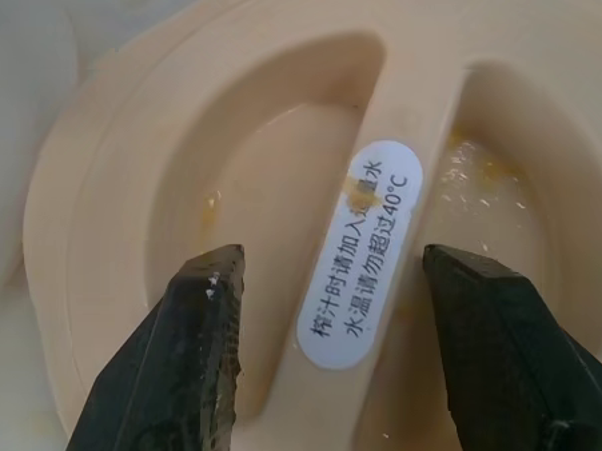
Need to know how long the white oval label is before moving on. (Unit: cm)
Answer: 4.0 centimeters
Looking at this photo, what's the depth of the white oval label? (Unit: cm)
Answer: 8.6 centimeters
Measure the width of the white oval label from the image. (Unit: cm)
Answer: 1.2 centimeters
